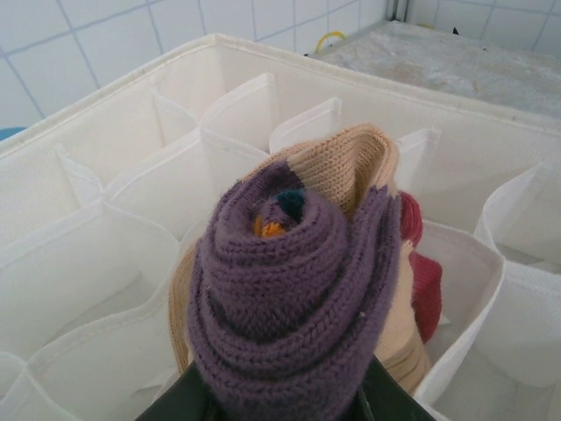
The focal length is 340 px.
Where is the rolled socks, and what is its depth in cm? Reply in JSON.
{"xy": [289, 289], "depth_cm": 6.2}
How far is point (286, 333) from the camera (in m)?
0.06
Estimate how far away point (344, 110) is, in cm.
22.7
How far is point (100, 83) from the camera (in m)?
0.35
